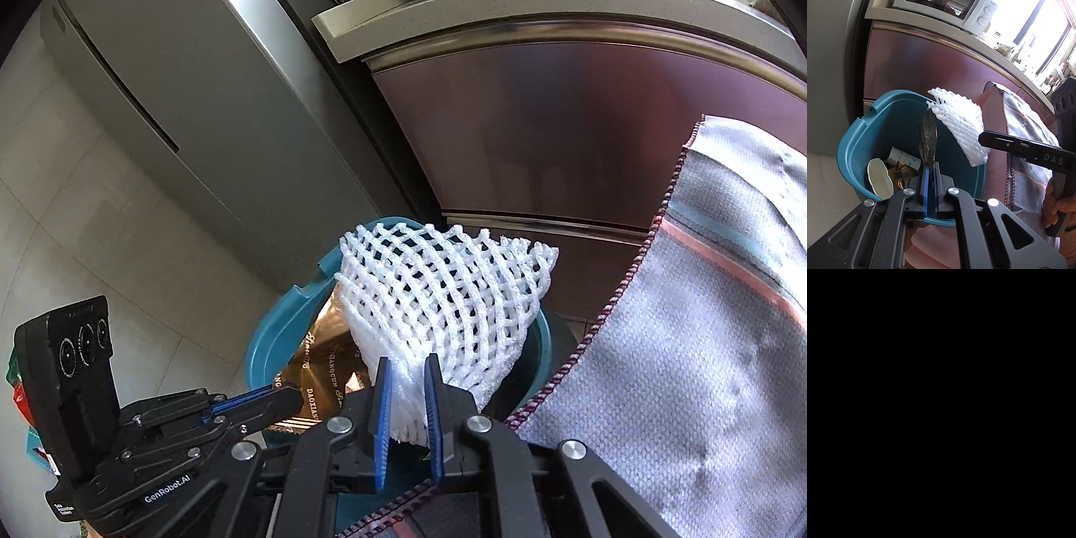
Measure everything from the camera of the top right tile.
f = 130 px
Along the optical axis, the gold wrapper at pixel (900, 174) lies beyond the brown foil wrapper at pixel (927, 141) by 116 millimeters.
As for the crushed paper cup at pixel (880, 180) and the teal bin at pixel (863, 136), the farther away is the crushed paper cup.
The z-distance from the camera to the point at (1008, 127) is 198 millimeters.
